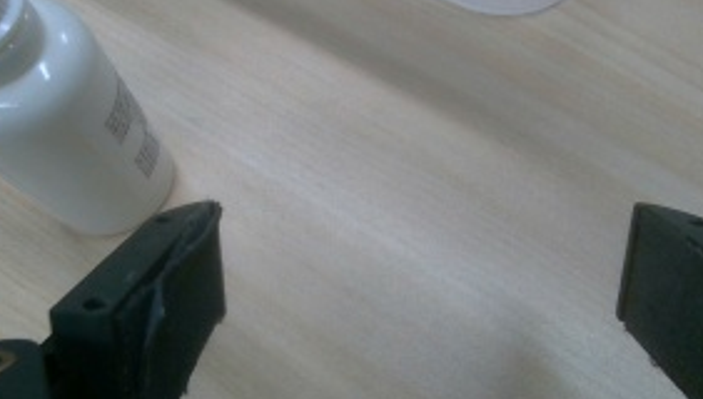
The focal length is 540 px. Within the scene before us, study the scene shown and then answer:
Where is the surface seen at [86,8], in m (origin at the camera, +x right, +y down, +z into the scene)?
(-0.079, -0.057, 0.163)

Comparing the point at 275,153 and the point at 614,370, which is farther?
the point at 275,153

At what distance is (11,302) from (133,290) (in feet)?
0.268

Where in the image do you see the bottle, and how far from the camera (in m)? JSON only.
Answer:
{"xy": [31, 108], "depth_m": 0.091}

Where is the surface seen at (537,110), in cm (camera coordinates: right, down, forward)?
(5.1, -2.4, 14.8)

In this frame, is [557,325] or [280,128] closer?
[557,325]

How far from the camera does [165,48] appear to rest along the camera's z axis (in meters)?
0.157

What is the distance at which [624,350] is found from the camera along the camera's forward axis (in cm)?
12.2

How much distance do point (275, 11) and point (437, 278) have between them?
93 millimetres

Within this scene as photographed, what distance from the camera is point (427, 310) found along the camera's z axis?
126 millimetres

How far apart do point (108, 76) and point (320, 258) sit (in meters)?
0.061

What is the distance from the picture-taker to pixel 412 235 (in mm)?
134

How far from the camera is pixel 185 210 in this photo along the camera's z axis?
3.61 inches

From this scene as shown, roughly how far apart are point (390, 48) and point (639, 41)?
0.074 m

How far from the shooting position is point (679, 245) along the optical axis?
0.078 metres

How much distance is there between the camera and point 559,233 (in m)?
0.134

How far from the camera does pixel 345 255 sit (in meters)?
0.132

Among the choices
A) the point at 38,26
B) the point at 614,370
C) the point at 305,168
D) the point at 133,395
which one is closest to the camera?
the point at 133,395
